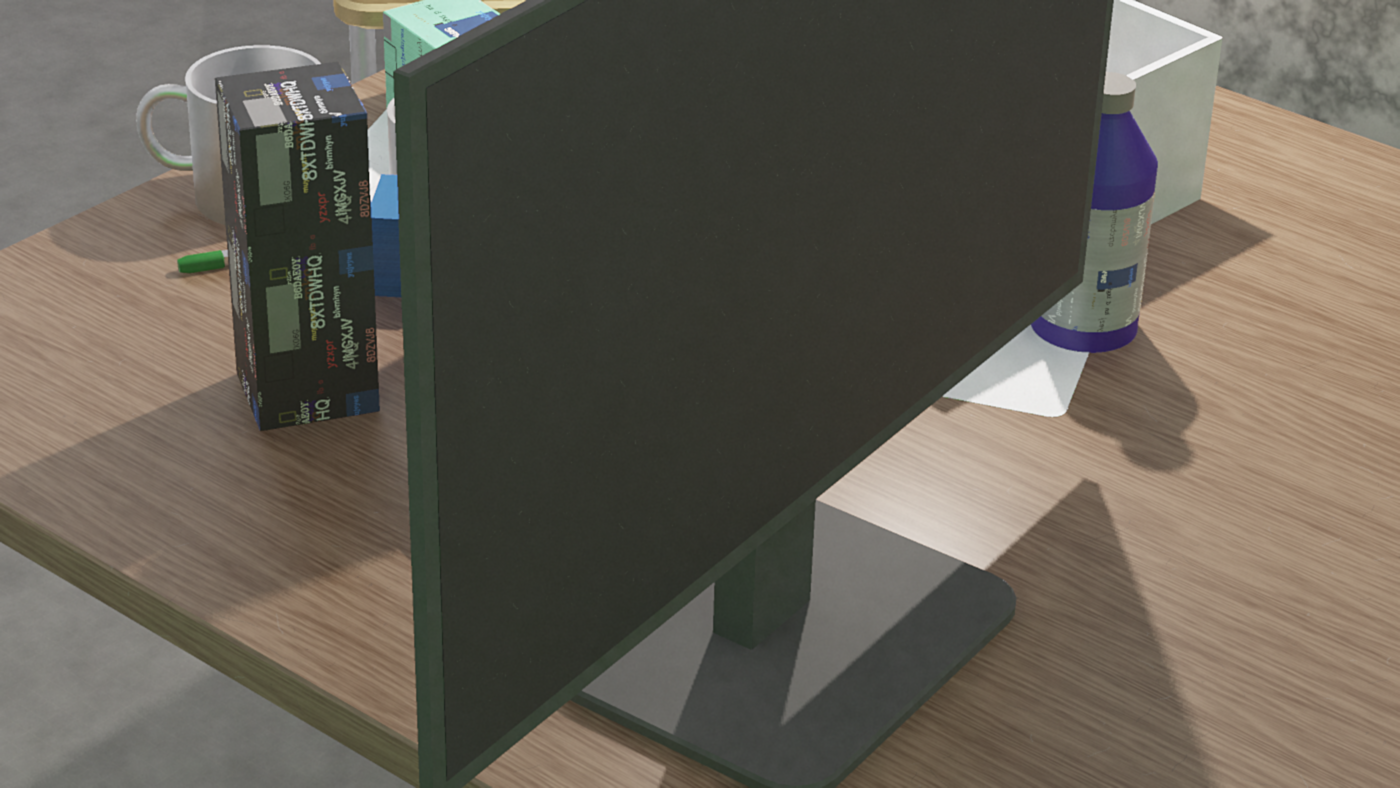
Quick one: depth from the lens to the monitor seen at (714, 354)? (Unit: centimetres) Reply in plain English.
Roughly 135 cm.
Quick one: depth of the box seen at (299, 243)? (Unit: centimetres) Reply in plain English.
Roughly 163 cm.
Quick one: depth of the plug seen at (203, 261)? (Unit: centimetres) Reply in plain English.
Roughly 184 cm.
